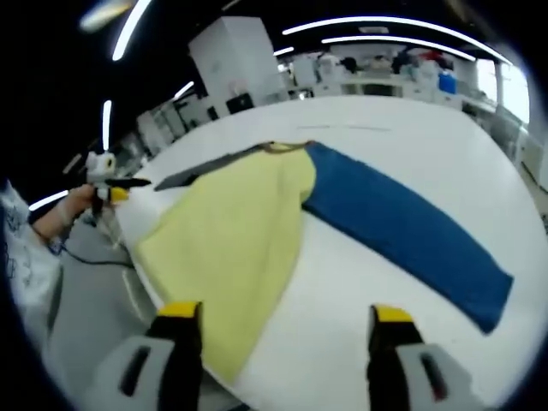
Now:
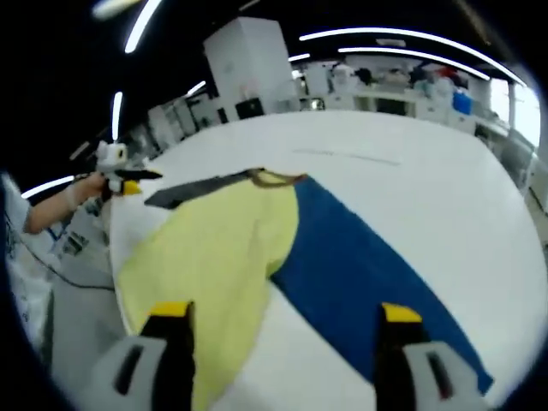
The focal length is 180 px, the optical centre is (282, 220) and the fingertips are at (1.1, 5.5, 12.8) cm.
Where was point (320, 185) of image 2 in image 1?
[326, 146]
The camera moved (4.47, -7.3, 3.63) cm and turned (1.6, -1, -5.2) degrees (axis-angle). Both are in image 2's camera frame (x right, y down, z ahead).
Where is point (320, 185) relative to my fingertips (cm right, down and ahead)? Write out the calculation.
Same point in image 1: (326, 146)
Lens distortion: too large to triangulate
Depth ≈ 30.6 cm
Right of the camera ≈ 6.7 cm
Down from the camera ≈ -6.2 cm
Offset = (right, down, depth) - fingertips = (6.7, -6.2, 30.6) - (1.1, 5.5, 12.8) = (5.6, -11.7, 17.8) cm
Between the fingers? no
